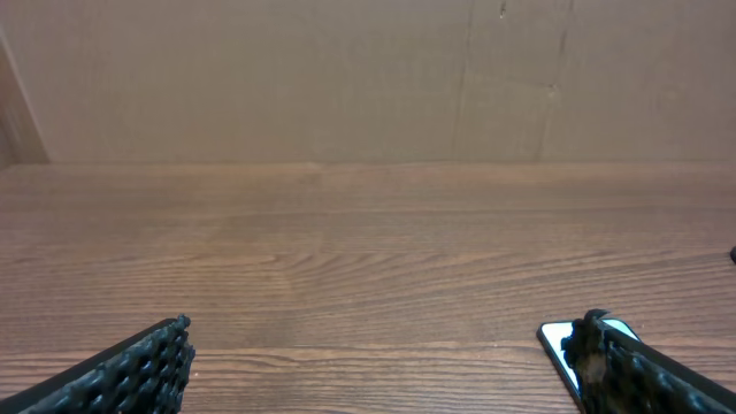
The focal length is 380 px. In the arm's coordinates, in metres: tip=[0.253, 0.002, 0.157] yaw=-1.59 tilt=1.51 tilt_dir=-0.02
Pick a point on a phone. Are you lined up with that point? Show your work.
Phone: pixel (553, 331)
Going straight down, the gripper lands: below the picture
Gap right in the picture ≈ 0.155 m
Gap up in the picture ≈ 0.149 m
Picture right, in the arm's axes = (cos(yaw), sin(yaw)) = (cos(-1.59), sin(-1.59)) = (-0.019, -1.000)
Picture up, in the arm's axes = (-sin(yaw), cos(yaw)) = (1.000, -0.019)
Move = gap right × picture right + gap up × picture up = 0.155 × (-0.019, -1.000) + 0.149 × (1.000, -0.019) = (0.146, -0.158) m
New position = tip + move = (0.253, 0.002) + (0.146, -0.158) = (0.399, -0.156) m
Distance to move = √(0.146² + (-0.158)²) = 0.215 m
Lined up (within 0.02 m)? 0.215 ≥ 0.02, so no
